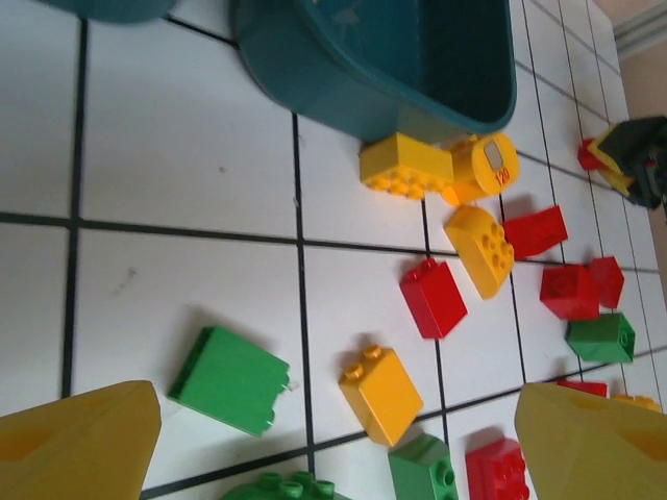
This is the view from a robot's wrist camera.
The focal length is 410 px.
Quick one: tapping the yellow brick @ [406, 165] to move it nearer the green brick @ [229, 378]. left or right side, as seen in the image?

right

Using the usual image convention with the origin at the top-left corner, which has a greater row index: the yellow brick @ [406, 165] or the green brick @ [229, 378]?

the green brick

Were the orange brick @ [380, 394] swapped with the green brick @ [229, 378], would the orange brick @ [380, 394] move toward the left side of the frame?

yes

